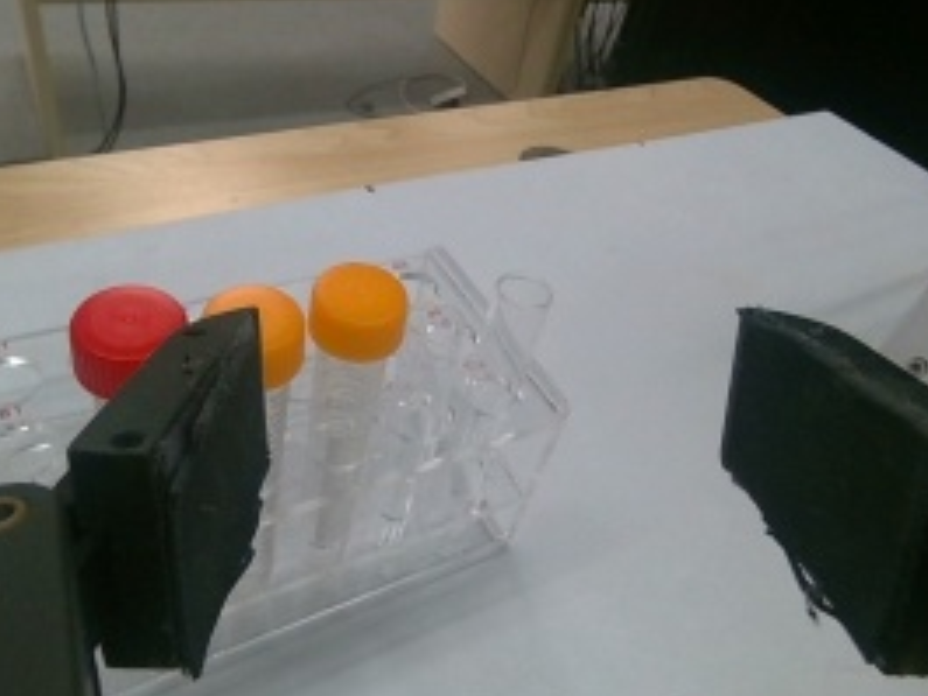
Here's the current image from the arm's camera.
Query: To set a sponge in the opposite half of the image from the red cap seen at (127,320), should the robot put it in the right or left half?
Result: right
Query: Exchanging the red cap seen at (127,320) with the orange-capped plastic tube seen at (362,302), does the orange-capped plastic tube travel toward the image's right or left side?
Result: left
